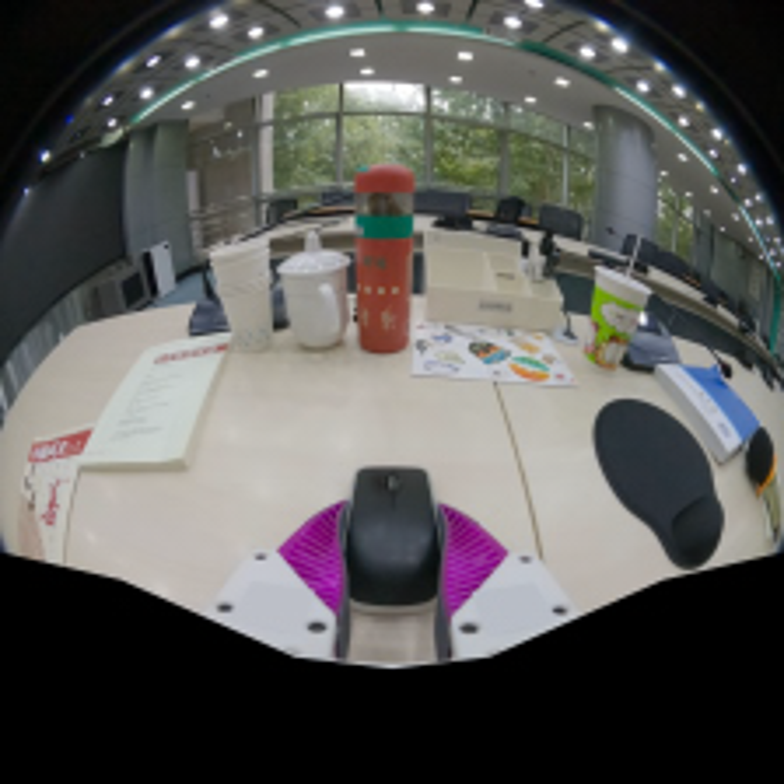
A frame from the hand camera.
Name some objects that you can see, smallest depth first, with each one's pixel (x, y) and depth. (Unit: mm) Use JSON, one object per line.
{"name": "white booklet", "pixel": [152, 418], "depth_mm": 254}
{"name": "red thermos bottle", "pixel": [383, 194], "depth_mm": 266}
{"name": "green drink cup", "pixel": [617, 299], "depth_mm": 287}
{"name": "white paper cup", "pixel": [239, 264], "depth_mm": 302}
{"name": "white lidded mug", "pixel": [313, 278], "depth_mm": 311}
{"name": "white paper cup", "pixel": [250, 316], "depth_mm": 350}
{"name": "colorful sticker sheet", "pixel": [449, 351], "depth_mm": 382}
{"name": "beige storage box", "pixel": [474, 278], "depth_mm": 449}
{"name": "black office chair", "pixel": [505, 215], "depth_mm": 2311}
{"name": "black office chair", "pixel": [554, 218], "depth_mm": 2363}

